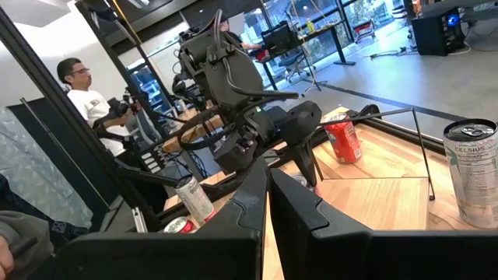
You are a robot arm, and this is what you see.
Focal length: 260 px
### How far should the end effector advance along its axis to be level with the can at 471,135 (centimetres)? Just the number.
19.0

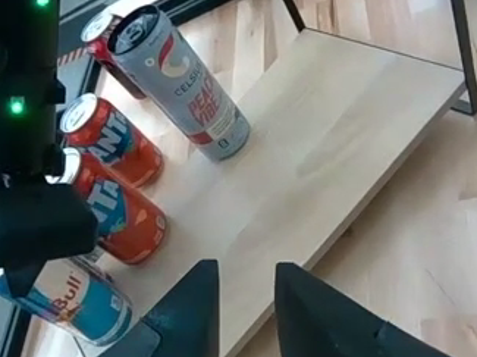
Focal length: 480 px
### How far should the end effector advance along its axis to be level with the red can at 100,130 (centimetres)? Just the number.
42.2

